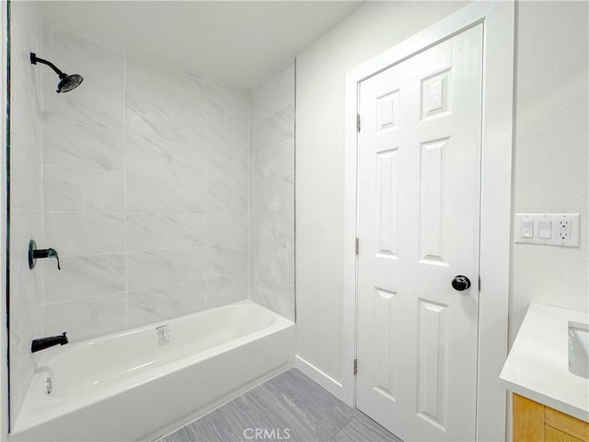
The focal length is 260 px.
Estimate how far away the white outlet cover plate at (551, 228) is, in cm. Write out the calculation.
Endpoints: (514, 230), (579, 230)
Physical span ≈ 24.0 cm
Apparent span = 579 − 514 = 65 px
Depth = focal length × physical span / apparent span = 260 × 24.0 / 65 = 96.0 cm
